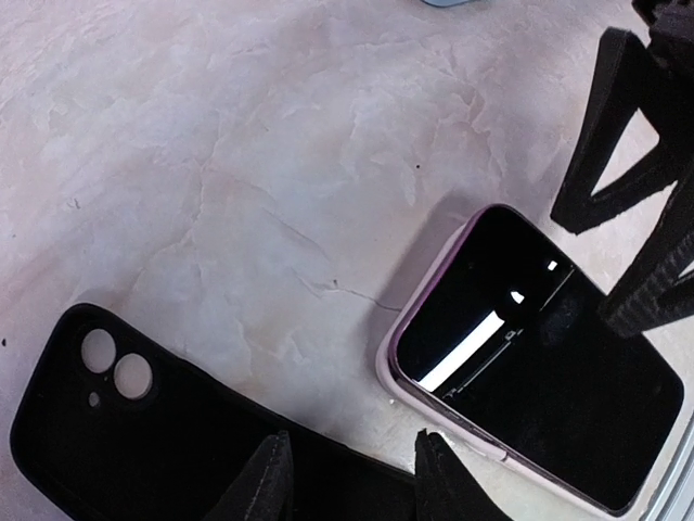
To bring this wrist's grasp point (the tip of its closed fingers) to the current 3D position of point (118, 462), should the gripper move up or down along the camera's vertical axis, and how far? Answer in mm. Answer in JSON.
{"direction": "down", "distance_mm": 21}

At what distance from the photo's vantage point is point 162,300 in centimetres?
12.8

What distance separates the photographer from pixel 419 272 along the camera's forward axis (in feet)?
0.48

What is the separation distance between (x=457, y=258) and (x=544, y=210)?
6.9cm

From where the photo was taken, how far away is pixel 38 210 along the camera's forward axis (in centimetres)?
12.9

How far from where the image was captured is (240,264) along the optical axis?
0.447ft

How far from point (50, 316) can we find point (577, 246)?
0.763ft

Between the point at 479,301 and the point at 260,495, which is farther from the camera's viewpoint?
the point at 479,301

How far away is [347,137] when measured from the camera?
15.8 centimetres

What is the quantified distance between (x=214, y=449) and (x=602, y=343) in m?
0.15

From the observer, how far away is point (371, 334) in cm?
13.6

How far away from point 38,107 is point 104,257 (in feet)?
0.34

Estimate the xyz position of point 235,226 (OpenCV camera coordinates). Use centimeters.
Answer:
(-4.2, -1.3, 14.0)

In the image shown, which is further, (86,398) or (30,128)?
(30,128)

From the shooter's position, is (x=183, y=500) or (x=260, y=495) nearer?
(x=260, y=495)

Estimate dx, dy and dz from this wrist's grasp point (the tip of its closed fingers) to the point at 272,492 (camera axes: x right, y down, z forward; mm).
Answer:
(-17, -3, -25)

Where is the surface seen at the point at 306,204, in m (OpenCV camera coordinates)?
(-0.016, -0.022, 0.146)

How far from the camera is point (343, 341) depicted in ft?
0.44

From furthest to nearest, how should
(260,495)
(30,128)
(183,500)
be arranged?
(30,128), (183,500), (260,495)

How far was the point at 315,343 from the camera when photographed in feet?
0.43

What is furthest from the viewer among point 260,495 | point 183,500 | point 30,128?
point 30,128

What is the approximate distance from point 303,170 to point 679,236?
0.429 feet

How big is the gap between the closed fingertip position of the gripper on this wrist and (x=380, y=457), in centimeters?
3.6

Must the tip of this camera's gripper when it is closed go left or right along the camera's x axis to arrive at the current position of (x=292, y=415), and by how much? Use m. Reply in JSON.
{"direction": "left", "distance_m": 0.021}

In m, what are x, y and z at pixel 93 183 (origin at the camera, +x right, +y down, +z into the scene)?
(-0.108, -0.033, 0.136)

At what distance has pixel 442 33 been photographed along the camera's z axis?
18.9cm
